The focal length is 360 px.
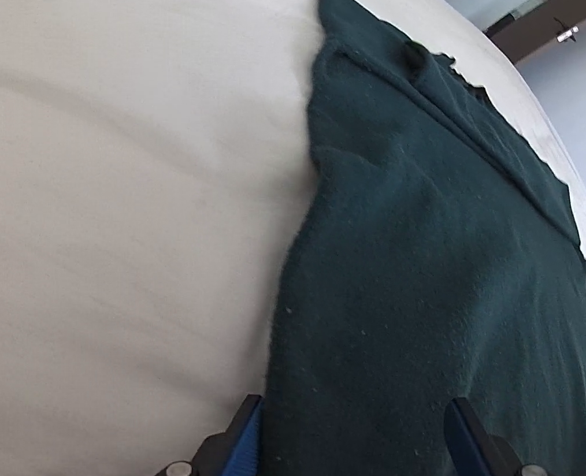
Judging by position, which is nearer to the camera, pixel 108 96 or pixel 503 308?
pixel 108 96

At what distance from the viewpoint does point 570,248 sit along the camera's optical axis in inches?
14.30

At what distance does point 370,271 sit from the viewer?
147mm

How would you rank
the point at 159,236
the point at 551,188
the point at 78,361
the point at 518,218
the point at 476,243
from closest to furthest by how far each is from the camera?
the point at 78,361, the point at 159,236, the point at 476,243, the point at 518,218, the point at 551,188

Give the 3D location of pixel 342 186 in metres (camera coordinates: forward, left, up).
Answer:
(0.160, -0.022, 0.023)

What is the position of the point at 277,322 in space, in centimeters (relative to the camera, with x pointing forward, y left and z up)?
(11.5, 0.5, -2.8)

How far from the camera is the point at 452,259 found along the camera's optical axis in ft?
0.600

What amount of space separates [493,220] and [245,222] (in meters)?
0.202

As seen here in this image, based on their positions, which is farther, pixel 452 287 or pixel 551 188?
pixel 551 188

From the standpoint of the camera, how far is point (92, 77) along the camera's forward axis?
0.136 meters

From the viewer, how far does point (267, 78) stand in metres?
0.198

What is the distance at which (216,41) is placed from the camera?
0.637ft

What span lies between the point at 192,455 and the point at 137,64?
0.172 meters

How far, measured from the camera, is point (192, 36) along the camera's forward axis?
186mm

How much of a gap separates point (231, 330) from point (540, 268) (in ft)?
0.920

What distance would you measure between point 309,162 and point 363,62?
0.140 meters

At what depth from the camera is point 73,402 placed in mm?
79

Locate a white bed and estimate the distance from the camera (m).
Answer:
[86,188], 0.113 m

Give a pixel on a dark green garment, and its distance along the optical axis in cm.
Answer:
(433, 281), 16.4 cm
